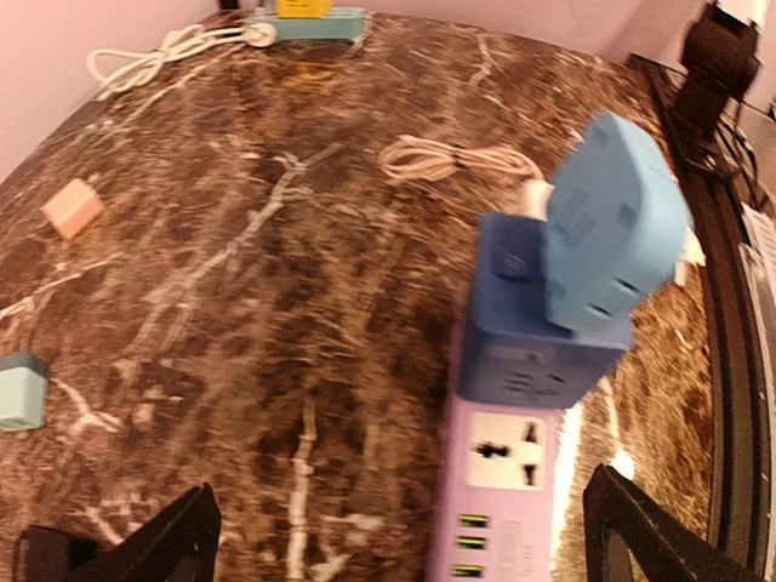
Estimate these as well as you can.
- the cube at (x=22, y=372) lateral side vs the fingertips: left
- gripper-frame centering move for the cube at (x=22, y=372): left by 22.2 centimetres and down by 3.4 centimetres
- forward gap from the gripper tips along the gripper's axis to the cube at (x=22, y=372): 8.7 centimetres
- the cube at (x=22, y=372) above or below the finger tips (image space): above
